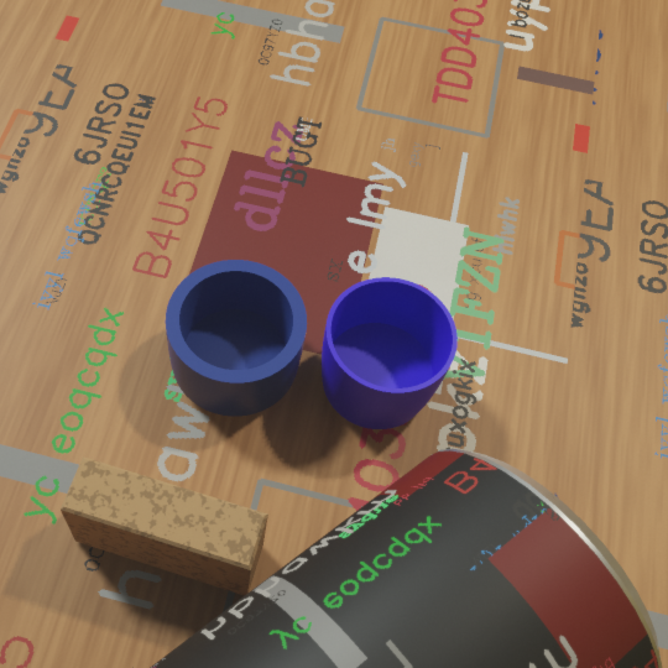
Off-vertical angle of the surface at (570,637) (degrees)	68°
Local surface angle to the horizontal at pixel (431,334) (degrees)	87°
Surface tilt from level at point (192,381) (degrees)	89°
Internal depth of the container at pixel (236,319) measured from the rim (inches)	1 inch
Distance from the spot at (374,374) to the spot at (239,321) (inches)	2 inches
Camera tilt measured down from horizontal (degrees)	61°
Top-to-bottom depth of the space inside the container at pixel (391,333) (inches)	1 inch
